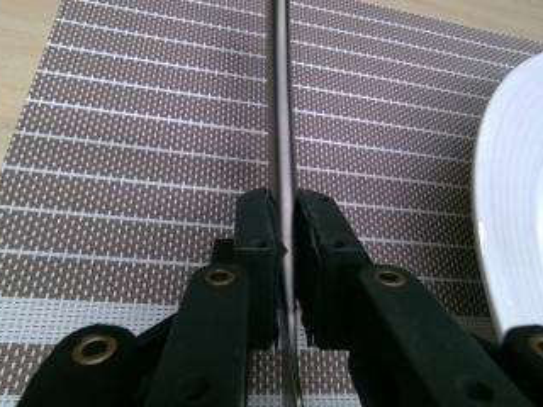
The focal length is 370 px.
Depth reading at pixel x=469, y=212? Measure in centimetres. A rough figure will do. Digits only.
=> 14
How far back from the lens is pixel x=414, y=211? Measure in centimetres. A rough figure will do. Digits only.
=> 14
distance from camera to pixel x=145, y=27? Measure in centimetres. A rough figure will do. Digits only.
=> 14
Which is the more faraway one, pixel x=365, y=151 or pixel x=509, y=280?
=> pixel x=365, y=151
